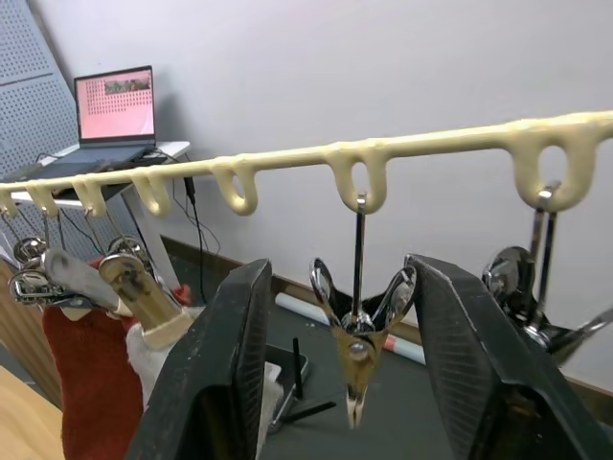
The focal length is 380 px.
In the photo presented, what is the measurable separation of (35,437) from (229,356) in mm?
390

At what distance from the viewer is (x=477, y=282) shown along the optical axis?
7.7 centimetres

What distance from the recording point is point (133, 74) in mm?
1030

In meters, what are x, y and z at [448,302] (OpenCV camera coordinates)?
(0.029, 0.015, 0.077)

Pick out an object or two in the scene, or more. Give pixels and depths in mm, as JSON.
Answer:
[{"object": "free metal clip", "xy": [356, 335], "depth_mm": 103}, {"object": "laptop", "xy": [116, 101], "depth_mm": 1082}]

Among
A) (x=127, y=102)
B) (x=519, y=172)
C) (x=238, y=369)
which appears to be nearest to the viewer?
(x=238, y=369)

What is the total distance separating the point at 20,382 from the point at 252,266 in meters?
0.442

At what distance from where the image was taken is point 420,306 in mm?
96

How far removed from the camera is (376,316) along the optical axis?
102 mm

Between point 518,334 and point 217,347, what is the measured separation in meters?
0.052

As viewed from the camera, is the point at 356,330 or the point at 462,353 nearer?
the point at 462,353

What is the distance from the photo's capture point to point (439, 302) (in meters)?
0.083

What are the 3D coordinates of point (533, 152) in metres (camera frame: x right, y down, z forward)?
(0.050, -0.017, 0.083)

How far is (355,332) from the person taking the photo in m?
0.103

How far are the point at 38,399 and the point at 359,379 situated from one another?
403 millimetres

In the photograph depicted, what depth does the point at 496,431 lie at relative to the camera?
6.3cm

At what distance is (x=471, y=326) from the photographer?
0.066 metres
